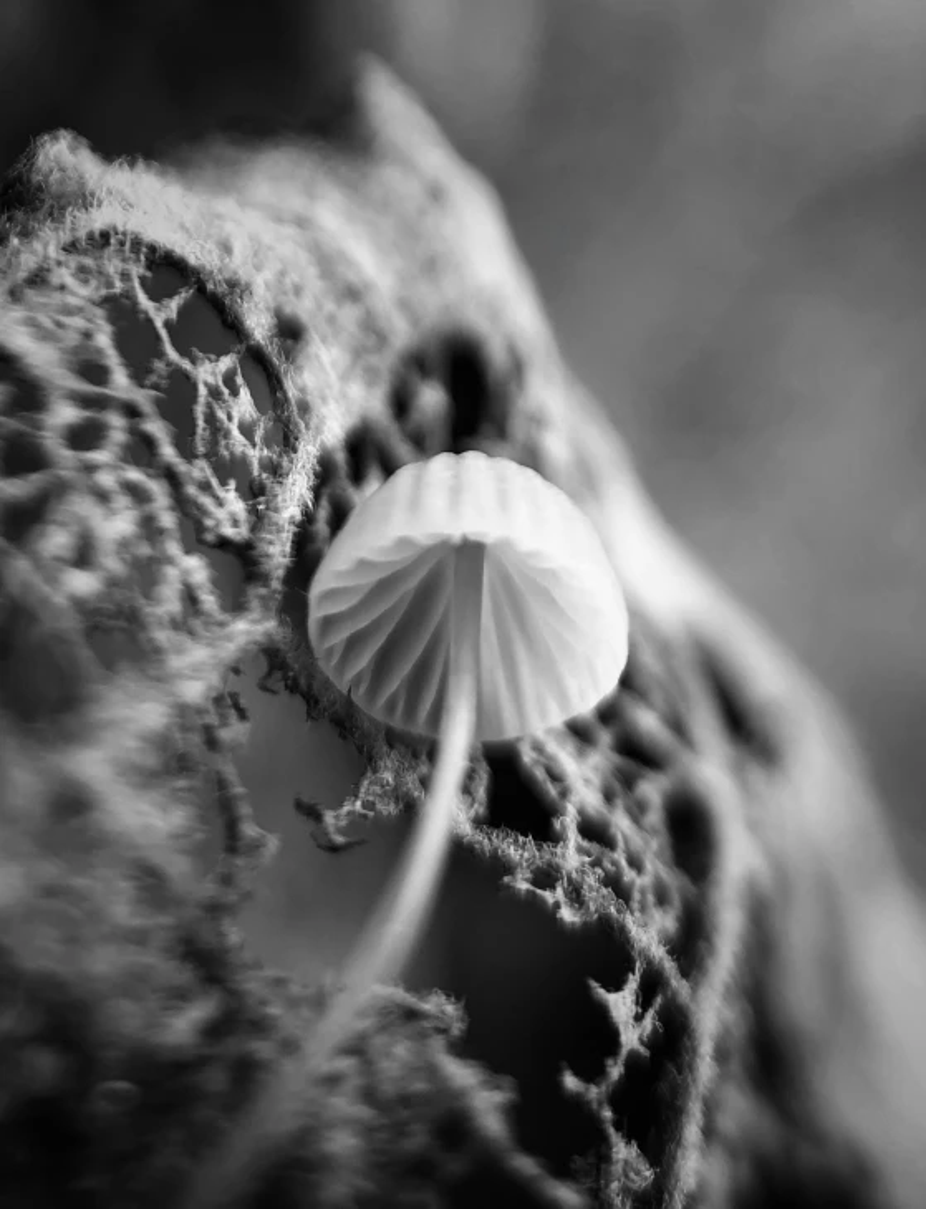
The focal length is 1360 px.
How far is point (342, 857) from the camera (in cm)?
2.9
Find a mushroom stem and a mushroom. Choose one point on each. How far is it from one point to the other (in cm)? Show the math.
Mushroom stem: at (429, 830), depth ≈ 2.9 cm
Mushroom: at (458, 646), depth ≈ 2.9 cm
Offset across the image ≈ 0.4 cm
Depth offset = 2.9 - 2.9 = 0.0 cm
Straight-line distance = √(offset across the image² + depth offset²) = √(0.4² + 0.0²) = 0.4 cm
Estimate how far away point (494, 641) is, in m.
0.032
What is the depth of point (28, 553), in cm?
2.7
